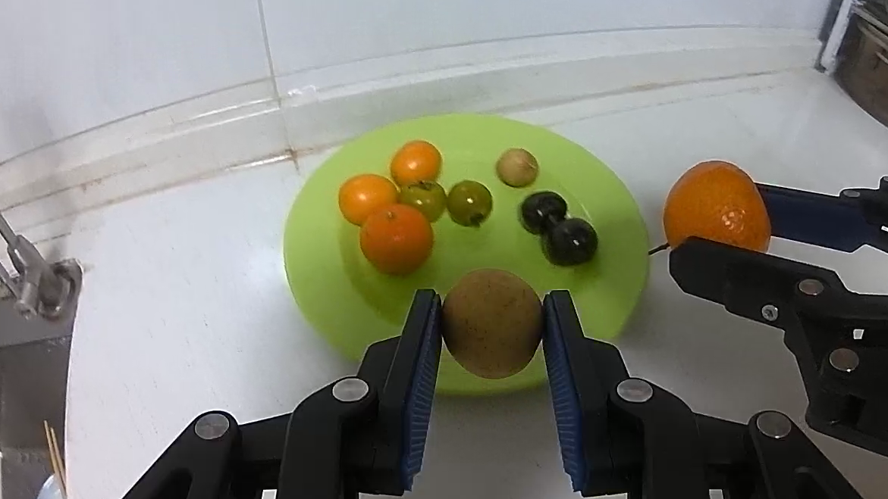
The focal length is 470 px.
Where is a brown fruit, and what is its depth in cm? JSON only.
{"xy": [490, 312], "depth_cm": 10.9}
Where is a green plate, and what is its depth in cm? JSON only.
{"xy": [355, 305], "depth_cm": 23.1}
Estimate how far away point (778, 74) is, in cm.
53.0
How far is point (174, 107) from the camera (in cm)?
28.5
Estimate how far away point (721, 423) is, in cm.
7.1
